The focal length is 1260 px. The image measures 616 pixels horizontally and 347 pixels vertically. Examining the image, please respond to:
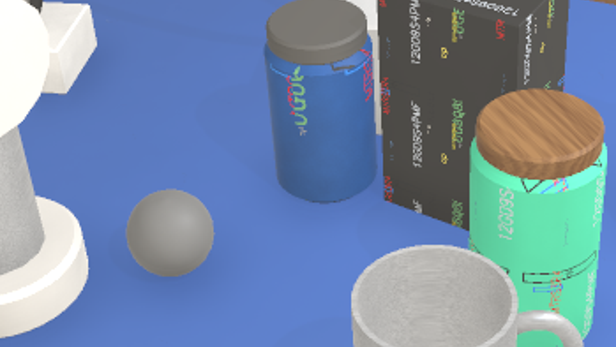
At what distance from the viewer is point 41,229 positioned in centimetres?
80.6

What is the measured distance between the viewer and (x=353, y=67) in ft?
2.67

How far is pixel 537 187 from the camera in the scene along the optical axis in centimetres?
67.0

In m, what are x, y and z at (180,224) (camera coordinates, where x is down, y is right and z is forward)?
(0.032, -0.080, 0.794)

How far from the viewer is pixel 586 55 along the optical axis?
3.301 feet

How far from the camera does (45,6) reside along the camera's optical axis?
104.1 cm

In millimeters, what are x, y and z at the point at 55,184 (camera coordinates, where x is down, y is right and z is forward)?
(8, -184, 917)

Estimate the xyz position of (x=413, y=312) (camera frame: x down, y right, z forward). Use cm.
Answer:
(7.6, 5.8, 69.4)

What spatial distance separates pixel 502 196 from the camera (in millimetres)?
681

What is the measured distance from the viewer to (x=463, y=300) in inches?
26.91

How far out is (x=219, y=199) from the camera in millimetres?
890

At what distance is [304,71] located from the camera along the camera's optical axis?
2.657ft
